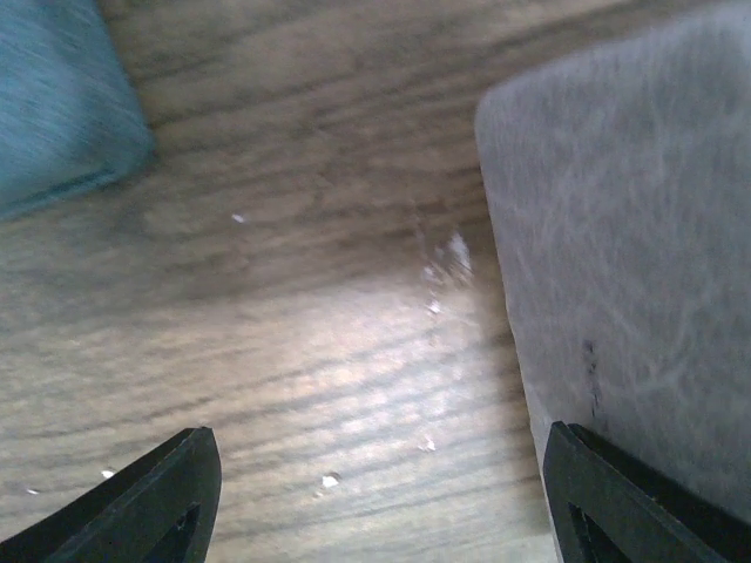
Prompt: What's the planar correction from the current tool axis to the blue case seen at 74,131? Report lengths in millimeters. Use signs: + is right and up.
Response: -56, 62

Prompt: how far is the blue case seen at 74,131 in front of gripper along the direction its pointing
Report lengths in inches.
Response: 0.6

